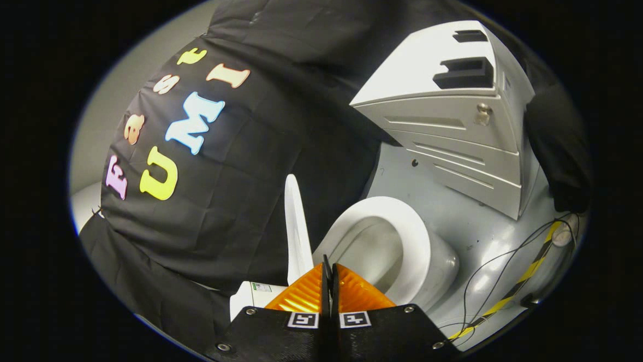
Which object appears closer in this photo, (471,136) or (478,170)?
(471,136)

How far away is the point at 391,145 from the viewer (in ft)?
3.665

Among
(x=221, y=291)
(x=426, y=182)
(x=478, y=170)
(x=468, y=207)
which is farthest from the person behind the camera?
(x=221, y=291)

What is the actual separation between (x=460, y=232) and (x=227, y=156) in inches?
46.98

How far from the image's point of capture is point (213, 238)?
0.907 metres

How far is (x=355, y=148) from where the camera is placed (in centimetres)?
120.6

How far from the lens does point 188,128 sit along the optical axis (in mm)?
806

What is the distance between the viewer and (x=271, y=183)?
102.2cm

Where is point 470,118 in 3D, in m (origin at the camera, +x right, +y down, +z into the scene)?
(0.188, -0.098, 0.157)

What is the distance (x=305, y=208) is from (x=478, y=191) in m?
0.938

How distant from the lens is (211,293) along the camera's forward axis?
792 millimetres

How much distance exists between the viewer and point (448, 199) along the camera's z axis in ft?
1.964

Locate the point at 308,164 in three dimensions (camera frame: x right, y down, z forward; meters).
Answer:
(-0.083, -0.116, 1.090)

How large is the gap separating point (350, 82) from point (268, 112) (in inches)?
21.02

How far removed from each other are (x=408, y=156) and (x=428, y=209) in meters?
0.396

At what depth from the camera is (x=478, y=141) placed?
0.190m

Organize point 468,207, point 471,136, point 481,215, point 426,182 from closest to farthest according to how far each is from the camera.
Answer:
point 471,136, point 481,215, point 468,207, point 426,182

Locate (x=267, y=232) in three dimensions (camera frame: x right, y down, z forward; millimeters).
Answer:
(-341, 362, 1031)

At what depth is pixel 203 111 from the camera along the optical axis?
32.48 inches

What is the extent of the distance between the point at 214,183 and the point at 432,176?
1.149 m

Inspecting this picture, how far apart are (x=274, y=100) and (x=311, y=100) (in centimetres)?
24.2

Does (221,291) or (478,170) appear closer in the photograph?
(478,170)
